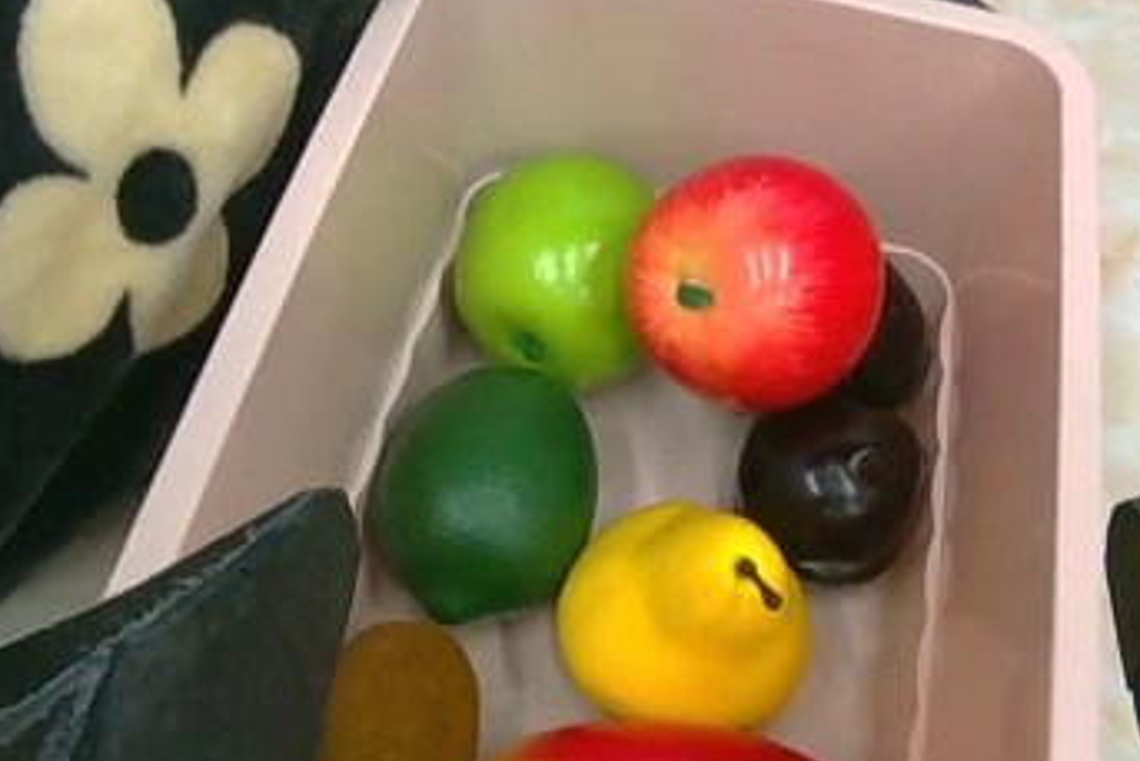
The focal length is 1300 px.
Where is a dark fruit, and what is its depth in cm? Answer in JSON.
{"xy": [829, 473], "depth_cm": 40.9}
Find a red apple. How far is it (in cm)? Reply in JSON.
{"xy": [756, 274], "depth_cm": 37.5}
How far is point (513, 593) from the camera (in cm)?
39.0
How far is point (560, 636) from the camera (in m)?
0.39
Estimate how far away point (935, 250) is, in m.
0.47
